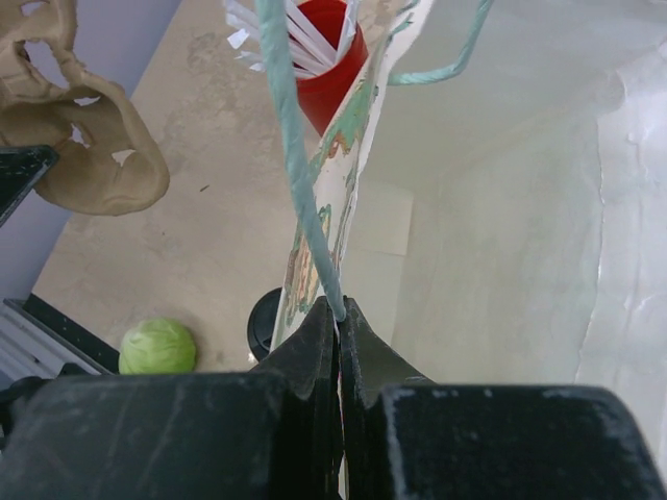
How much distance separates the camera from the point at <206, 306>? about 58.8 centimeters
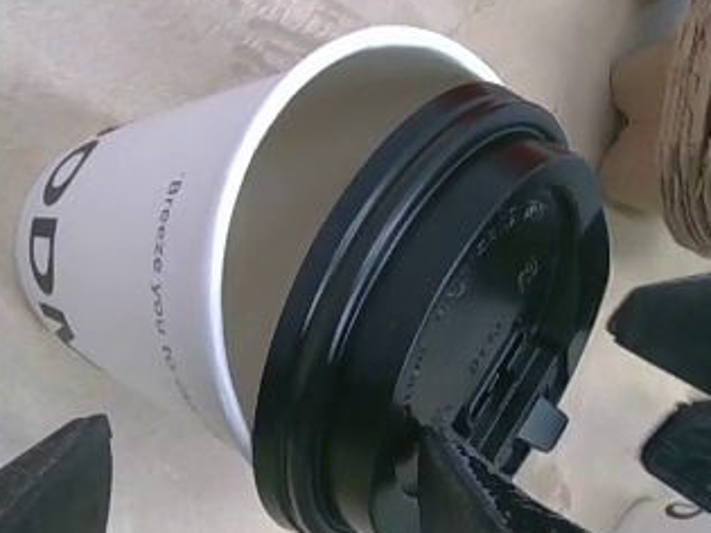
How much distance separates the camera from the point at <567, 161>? about 14.9 centimeters
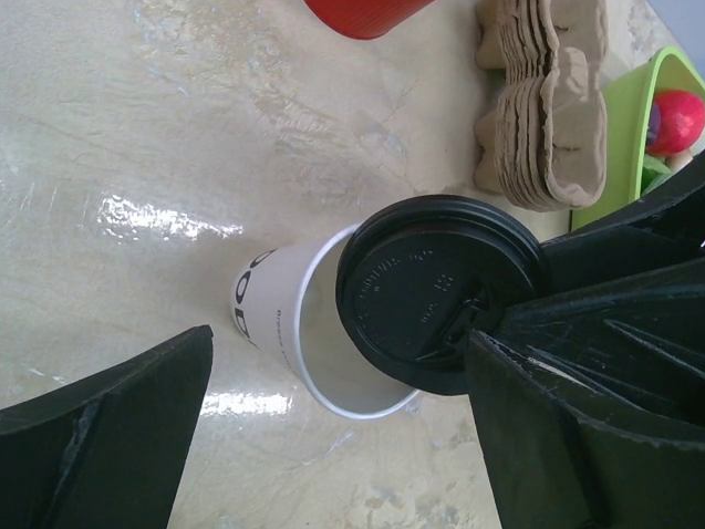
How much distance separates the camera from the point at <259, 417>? about 27.7 centimeters
